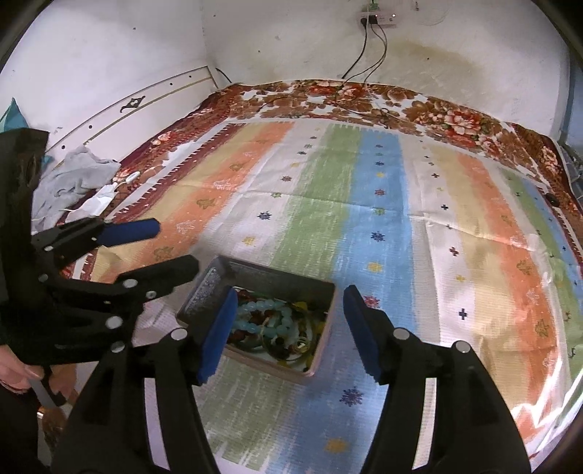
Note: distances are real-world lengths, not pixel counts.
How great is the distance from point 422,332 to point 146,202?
58.2 centimetres

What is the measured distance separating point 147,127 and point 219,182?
2.301 feet

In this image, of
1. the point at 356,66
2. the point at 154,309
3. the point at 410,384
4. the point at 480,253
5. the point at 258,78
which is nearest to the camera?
the point at 410,384

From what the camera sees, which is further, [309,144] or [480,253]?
[309,144]

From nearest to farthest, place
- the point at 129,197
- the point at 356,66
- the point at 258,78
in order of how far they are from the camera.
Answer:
the point at 129,197
the point at 356,66
the point at 258,78

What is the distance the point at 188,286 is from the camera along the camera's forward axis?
11.26 inches

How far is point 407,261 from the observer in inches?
11.57

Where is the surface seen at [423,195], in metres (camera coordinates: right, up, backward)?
(0.269, 0.081, -0.392)

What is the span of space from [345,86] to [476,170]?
736 mm

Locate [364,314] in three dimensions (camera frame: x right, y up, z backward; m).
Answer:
(0.033, -0.036, -0.094)

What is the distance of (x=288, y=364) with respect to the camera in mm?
212

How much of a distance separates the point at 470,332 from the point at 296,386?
232 millimetres

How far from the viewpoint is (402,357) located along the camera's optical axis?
0.065 m

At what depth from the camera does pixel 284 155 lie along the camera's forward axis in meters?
0.532

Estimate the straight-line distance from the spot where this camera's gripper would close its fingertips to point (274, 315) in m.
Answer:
0.119

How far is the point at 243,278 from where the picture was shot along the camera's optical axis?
0.840 ft

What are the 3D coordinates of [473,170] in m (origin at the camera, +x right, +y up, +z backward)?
(0.528, 0.191, -0.470)

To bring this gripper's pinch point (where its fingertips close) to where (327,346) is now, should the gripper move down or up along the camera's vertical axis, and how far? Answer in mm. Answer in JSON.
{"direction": "down", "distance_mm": 84}

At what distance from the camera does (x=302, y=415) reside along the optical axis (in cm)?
17.2

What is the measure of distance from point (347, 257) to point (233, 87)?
1196mm

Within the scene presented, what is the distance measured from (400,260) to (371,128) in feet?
1.733

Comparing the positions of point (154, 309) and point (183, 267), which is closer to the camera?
point (183, 267)

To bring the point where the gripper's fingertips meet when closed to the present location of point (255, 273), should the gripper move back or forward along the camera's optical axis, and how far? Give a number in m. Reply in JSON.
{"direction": "forward", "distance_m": 0.109}

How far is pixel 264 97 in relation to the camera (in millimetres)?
905

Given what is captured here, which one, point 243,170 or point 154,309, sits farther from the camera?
point 243,170

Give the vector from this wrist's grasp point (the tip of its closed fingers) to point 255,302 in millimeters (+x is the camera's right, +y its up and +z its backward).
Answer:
(-43, -41, -123)

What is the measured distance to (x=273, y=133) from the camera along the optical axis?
2.111 feet
